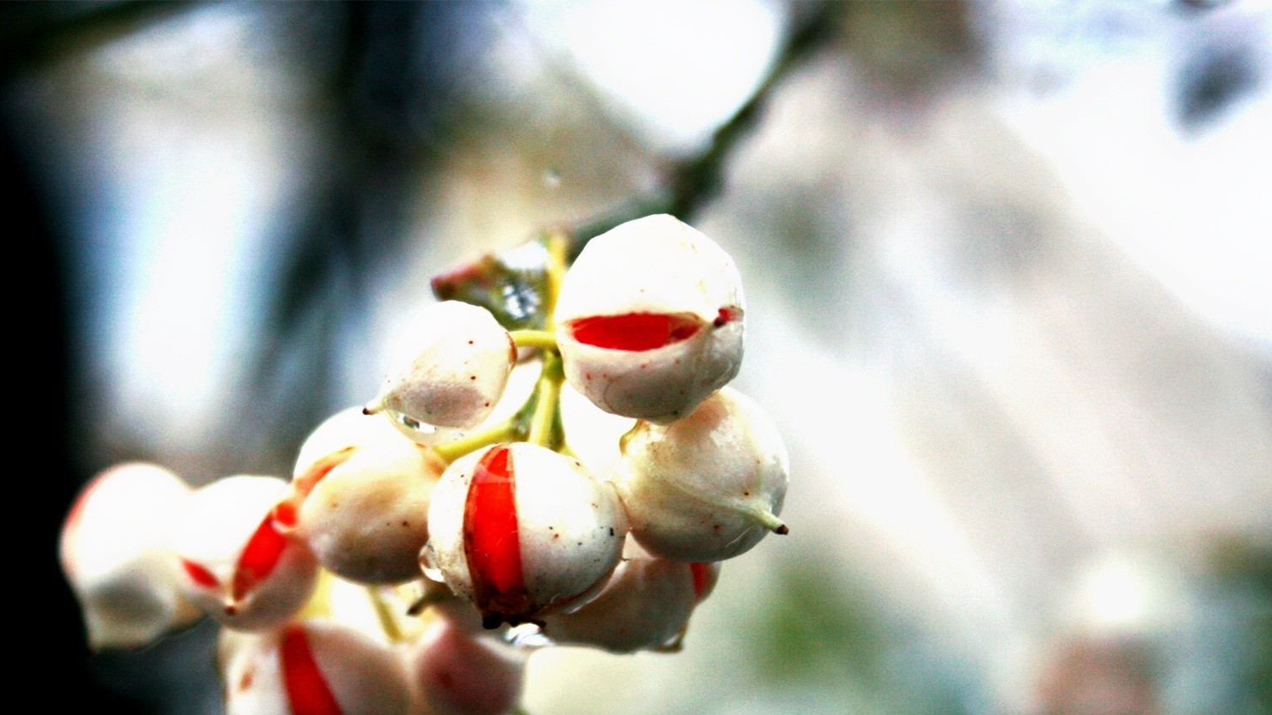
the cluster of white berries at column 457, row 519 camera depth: 8 cm
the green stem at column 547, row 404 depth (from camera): 9 cm
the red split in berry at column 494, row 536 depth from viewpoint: 8 cm
